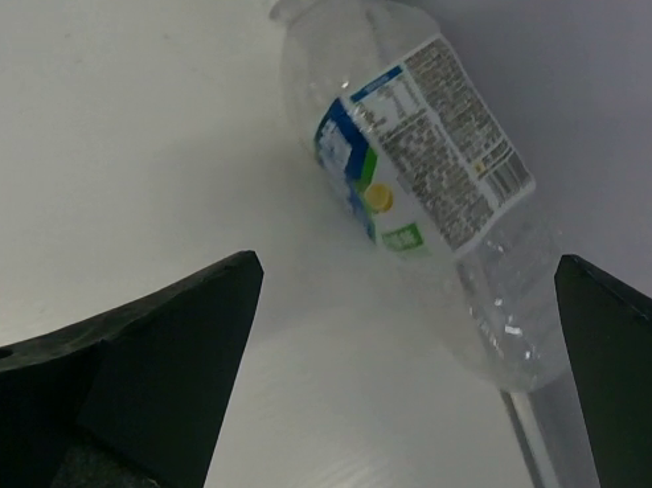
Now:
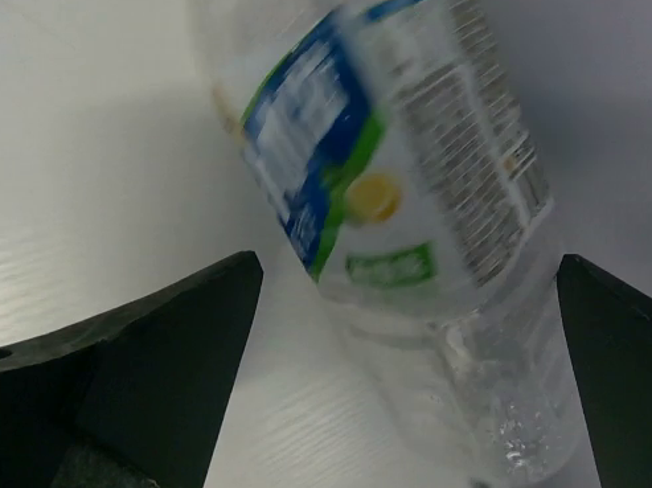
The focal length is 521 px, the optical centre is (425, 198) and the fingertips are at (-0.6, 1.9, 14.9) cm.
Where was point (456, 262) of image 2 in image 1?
[436, 234]
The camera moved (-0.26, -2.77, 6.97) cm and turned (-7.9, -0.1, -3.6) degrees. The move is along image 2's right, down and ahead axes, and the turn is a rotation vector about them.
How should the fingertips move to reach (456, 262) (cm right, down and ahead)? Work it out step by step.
Same point in image 1: (436, 234)
Lens distortion: small
Corrected for the turn = (436, 234) rotated by (7.9, 0.1, 3.6) degrees = (437, 163)
Parallax in y = 163 - 262 = -99 px
Pixels from centre = 163 - 198 = -35 px
Depth = (focal length · move down - pixels from centre · move ahead) / parallax = (521 · (-2.77) - (-35) · 6.97) / (-99) = (-1443.17 - (-243.95)) / (-99) = -1199.22 / (-99) = 12.1 cm
Right of the camera = (x - centre x) · depth / focal length = (456 - 425) · 12.1 / 521 = 0.7 cm
Down from the camera = (y - centre y) · depth / focal length = (262 - 198) · 12.1 / 521 = 1.5 cm
From the fingertips = (right, down, depth) - fingertips = (0.7, 1.5, 12.1) - (-0.6, 1.9, 14.9) = (1.3, -0.4, -2.8) cm
If I closed now, would that point be between the fingertips? no
